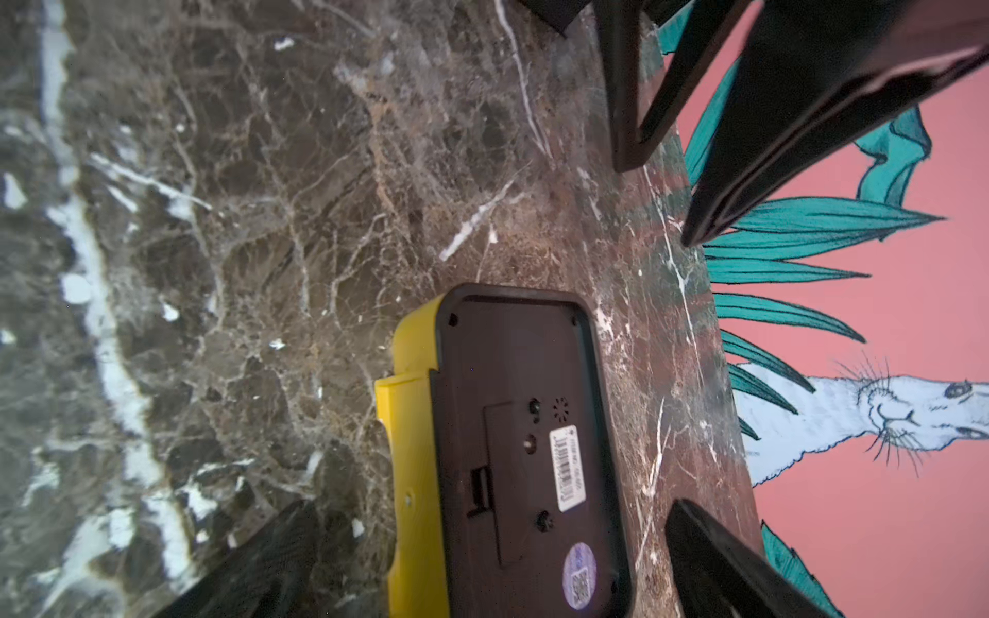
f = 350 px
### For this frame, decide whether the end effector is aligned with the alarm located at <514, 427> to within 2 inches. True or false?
True

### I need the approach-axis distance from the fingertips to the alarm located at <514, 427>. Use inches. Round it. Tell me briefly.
2 inches or so.

